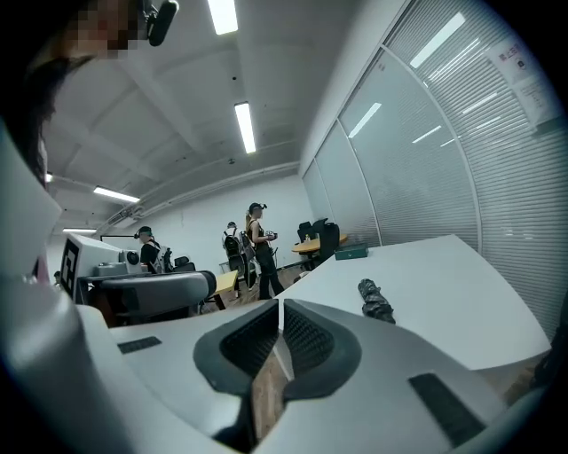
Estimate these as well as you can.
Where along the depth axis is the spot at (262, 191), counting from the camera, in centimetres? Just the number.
338.5
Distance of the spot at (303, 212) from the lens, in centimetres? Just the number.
341.4
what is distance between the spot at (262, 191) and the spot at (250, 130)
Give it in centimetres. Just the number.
166.9
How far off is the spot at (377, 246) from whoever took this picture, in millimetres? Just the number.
1460
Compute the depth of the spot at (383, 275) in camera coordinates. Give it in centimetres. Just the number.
53.9
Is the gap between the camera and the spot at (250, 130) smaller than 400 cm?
yes
